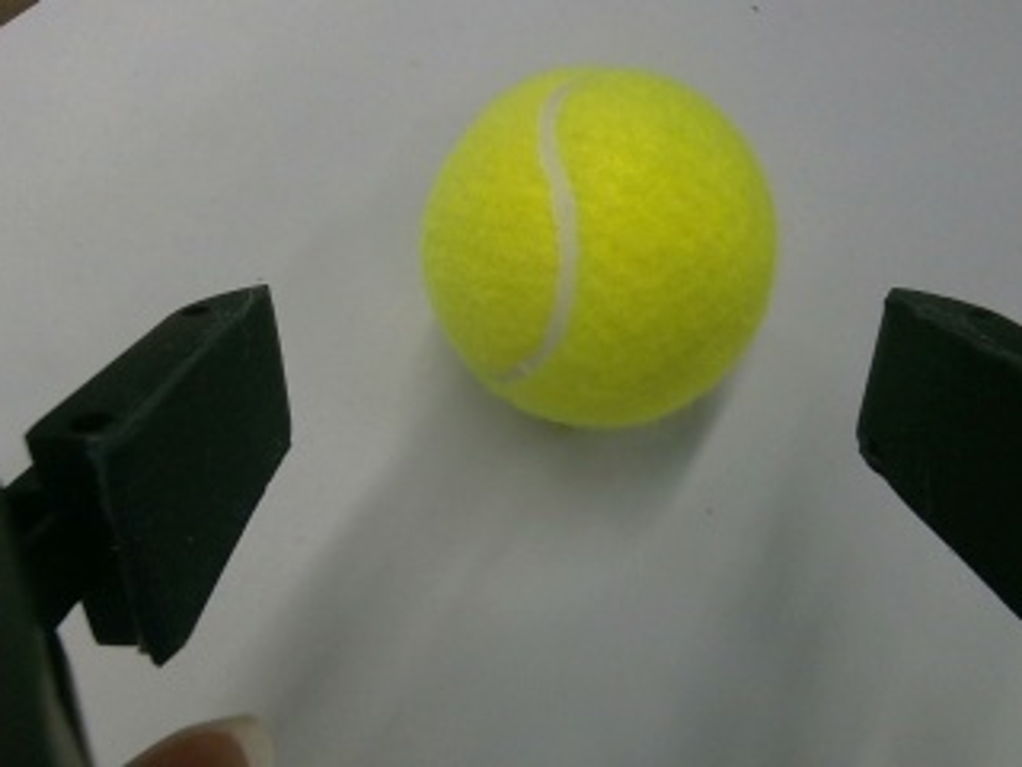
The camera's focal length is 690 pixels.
<question>How far should the jaws open to grab the ball at (598, 244) (metres)? Answer in a sentence.</question>
<answer>From the image, the width of the ball at (598, 244) is estimated at 0.061 m.</answer>
<question>Find the depth of the ball at (598, 244). Report lengths in metres. Answer in a sentence.</question>
<answer>The estimated depth of the ball at (598, 244) from the camera is 0.104 m.</answer>
